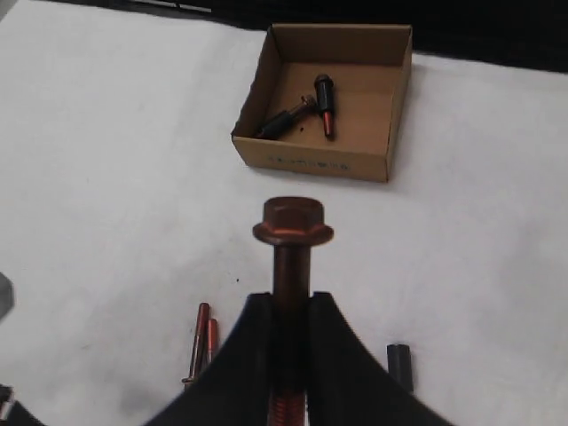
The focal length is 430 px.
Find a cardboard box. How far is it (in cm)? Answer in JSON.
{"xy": [311, 162], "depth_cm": 42.2}
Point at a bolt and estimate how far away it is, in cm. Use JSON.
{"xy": [292, 222], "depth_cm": 10.0}
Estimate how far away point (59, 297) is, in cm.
43.8
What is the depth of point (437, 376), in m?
0.342
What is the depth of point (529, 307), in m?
0.350
